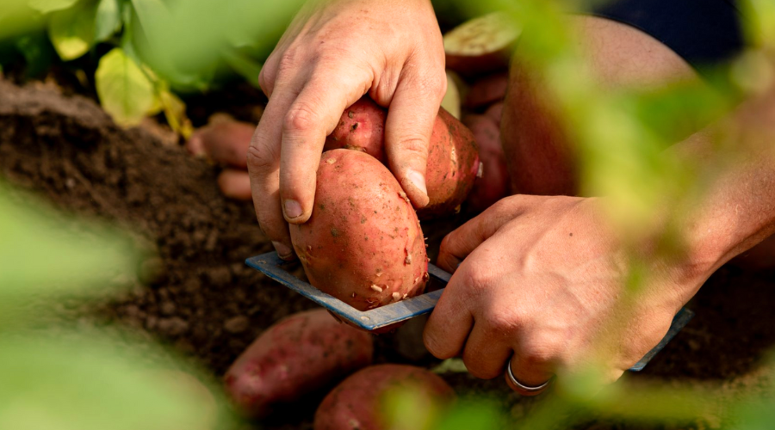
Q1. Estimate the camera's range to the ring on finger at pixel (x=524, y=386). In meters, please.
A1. 0.460 meters.

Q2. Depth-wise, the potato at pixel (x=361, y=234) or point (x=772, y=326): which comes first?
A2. The potato at pixel (x=361, y=234).

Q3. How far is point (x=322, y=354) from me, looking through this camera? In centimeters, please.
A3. 56.4 centimeters.

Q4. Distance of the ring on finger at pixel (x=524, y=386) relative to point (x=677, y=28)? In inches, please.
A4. 9.1 inches.

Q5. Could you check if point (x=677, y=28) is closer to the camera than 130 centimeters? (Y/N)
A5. Y.

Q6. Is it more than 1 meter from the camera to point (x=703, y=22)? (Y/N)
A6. N.

